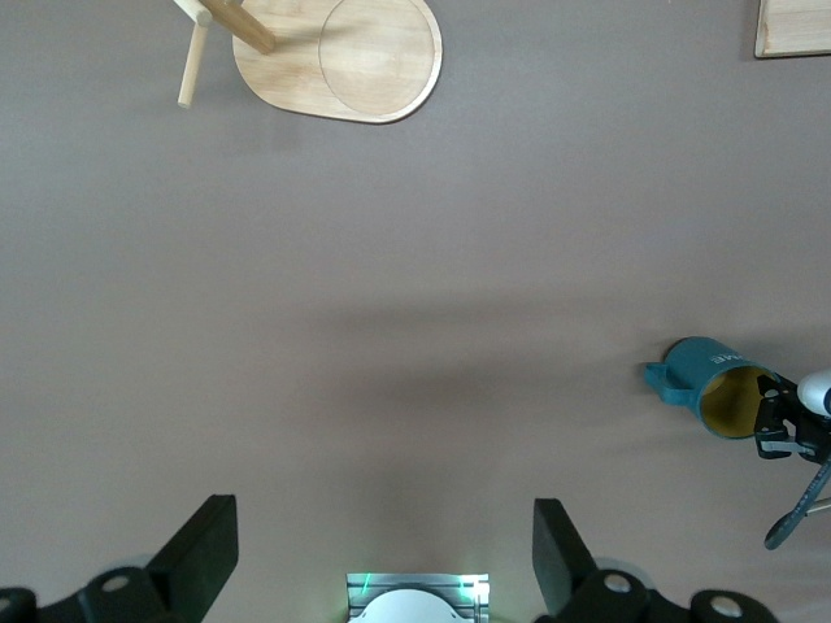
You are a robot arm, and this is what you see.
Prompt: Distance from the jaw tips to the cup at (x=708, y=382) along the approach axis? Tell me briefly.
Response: Close to 32.0 cm.

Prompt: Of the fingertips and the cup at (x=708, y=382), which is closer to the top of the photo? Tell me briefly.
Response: The cup at (x=708, y=382) is closer to the top edge than the fingertips.

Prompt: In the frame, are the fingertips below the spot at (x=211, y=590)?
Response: No.

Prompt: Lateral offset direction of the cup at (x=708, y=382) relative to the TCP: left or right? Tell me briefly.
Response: I'm going with right.

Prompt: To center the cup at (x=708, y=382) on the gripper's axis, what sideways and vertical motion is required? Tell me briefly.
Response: Shift 29.0 cm to the right and 2.9 cm down.

